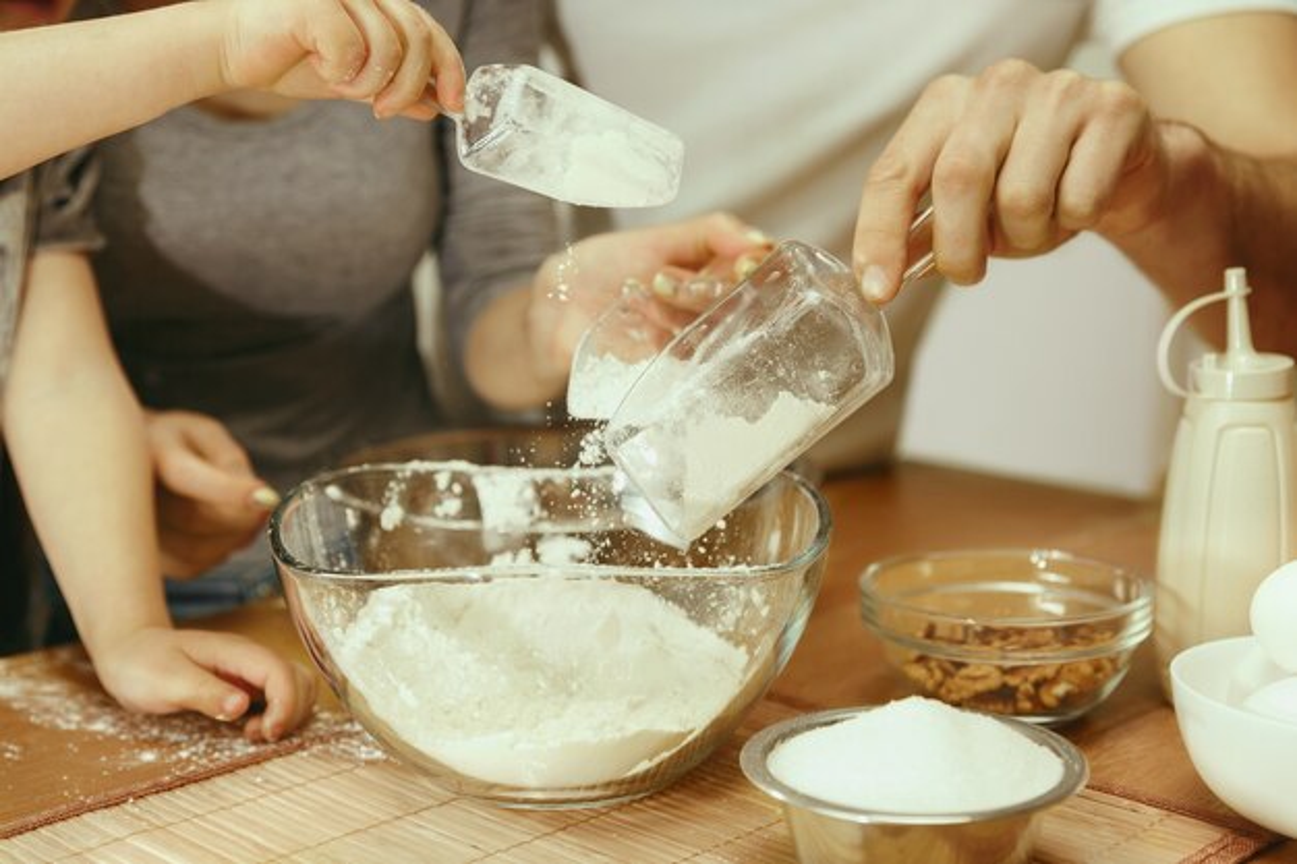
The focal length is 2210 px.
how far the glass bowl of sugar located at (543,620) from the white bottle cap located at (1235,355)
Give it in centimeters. approx. 32.2 cm
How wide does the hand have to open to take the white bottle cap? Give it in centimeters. approx. 5.1 cm
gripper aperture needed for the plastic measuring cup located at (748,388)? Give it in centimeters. approx. 6.8 cm
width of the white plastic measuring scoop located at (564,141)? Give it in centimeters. approx. 4.7 cm
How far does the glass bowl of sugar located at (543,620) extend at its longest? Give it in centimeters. approx. 20.6 cm
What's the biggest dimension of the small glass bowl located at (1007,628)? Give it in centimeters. approx. 12.4 cm
